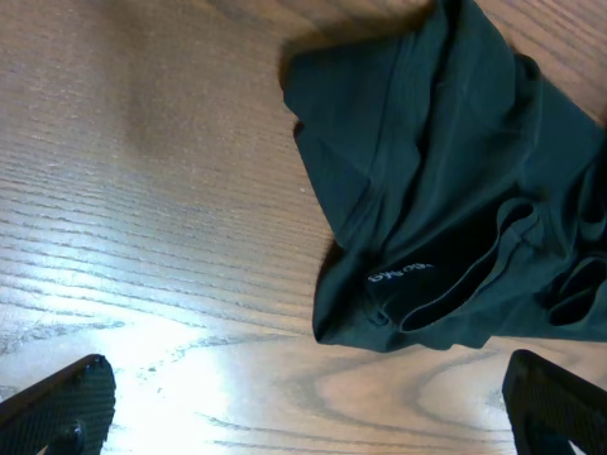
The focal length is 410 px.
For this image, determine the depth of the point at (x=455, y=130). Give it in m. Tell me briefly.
The z-distance from the camera to the point at (x=455, y=130) is 0.268 m.
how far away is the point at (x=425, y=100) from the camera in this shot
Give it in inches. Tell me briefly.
Seen from the camera, the point at (x=425, y=100) lies at a depth of 10.0 in.
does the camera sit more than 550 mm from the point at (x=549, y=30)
no
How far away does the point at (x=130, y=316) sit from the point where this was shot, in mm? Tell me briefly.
Measured from the camera, the point at (x=130, y=316) is 241 mm away.
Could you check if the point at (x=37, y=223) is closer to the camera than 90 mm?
no
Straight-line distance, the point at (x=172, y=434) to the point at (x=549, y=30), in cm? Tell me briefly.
Going straight from the point at (x=172, y=434) to the point at (x=549, y=30) covers 38.9 cm.
